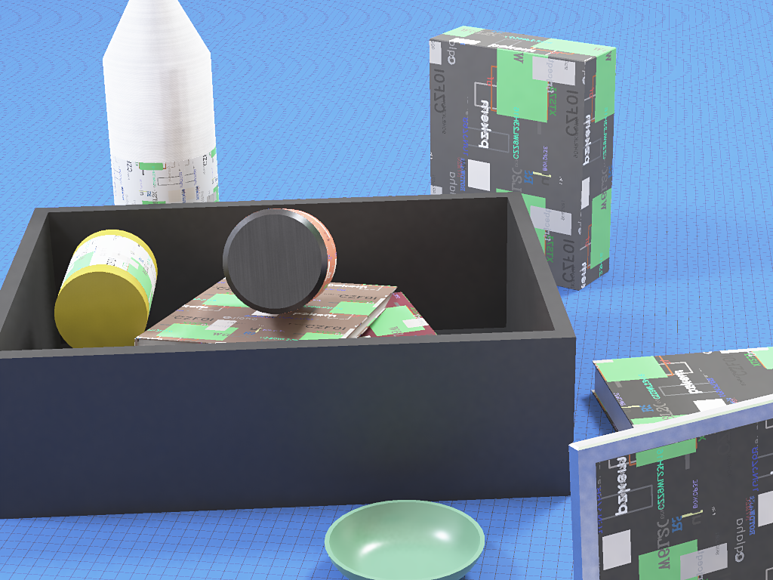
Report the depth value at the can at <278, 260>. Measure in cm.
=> Approximately 118.5 centimetres.
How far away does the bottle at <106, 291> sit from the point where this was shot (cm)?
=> Approximately 119.6 centimetres.
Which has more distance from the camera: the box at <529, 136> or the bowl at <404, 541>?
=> The box.
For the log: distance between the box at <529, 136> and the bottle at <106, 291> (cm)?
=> Approximately 46.3 centimetres.
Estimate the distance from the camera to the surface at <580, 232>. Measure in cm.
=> Approximately 150.0 centimetres.
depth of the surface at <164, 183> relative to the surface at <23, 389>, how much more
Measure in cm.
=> Approximately 26.6 centimetres.
